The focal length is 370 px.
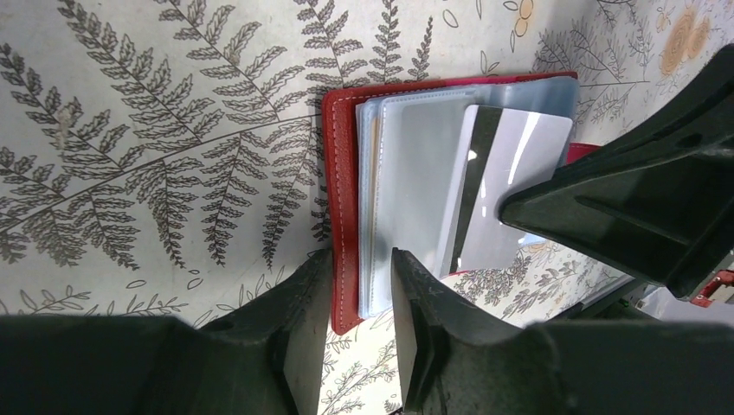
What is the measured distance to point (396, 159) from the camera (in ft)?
0.457

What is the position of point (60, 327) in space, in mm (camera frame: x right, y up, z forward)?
(-27, -10, 32)

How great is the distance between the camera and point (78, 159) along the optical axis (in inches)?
3.63

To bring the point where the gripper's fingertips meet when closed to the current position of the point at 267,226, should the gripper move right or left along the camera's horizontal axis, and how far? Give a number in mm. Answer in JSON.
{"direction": "left", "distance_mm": 33}

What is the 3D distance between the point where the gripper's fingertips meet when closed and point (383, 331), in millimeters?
64

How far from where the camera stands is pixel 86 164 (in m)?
0.094

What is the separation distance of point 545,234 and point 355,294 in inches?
3.90

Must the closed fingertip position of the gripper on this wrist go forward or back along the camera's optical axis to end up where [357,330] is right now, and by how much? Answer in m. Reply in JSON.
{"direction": "forward", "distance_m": 0.032}

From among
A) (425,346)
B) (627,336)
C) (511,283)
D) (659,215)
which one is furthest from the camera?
(511,283)

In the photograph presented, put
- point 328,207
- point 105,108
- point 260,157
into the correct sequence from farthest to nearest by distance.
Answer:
point 328,207 → point 260,157 → point 105,108

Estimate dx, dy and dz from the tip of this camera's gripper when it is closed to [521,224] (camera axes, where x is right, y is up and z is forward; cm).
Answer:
(7.8, 1.2, 3.5)

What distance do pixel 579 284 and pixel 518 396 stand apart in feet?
1.201

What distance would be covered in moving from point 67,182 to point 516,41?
0.586ft

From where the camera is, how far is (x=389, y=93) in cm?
13.6

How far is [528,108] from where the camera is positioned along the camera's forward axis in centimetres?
17.7

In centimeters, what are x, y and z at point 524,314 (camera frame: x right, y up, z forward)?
(12.4, -8.2, 29.7)

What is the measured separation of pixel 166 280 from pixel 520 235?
0.568 feet

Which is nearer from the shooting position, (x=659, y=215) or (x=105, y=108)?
(x=105, y=108)

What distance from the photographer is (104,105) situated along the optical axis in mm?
91

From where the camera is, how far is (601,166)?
0.166 meters

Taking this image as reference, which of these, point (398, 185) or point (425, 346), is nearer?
point (425, 346)

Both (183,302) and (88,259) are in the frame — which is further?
(183,302)

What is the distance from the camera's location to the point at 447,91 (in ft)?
0.477

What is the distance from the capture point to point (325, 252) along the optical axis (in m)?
0.134

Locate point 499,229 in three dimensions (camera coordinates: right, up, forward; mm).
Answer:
(69, -10, 196)

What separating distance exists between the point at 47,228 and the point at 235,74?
6.3cm

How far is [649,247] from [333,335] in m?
0.155
